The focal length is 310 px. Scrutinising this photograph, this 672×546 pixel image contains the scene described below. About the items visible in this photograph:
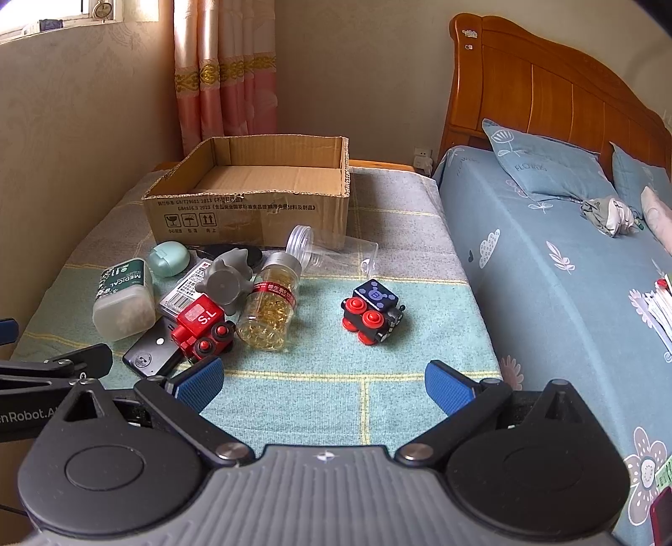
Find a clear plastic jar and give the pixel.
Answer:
[332,250]

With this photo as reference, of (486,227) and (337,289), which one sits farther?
(486,227)

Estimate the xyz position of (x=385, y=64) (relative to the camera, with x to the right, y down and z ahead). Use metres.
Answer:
(0.257, -0.947, 1.058)

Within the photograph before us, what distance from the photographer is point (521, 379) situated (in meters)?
0.593

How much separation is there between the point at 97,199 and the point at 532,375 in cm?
94.7

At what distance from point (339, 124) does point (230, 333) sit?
4.192 ft

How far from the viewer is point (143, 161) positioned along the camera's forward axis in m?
0.582

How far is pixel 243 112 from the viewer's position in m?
0.773

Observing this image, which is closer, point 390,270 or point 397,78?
point 390,270

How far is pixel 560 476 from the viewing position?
0.039m

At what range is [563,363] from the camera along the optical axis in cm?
46.6

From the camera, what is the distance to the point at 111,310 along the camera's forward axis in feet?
0.815

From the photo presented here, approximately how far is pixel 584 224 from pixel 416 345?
91.5cm

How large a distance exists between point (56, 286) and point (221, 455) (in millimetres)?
448

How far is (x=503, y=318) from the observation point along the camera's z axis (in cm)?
70.5

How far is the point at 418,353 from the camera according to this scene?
0.927ft

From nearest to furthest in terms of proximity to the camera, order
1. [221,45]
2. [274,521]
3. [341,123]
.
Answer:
[274,521], [221,45], [341,123]

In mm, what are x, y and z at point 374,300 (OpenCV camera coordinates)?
(46, 12, 291)
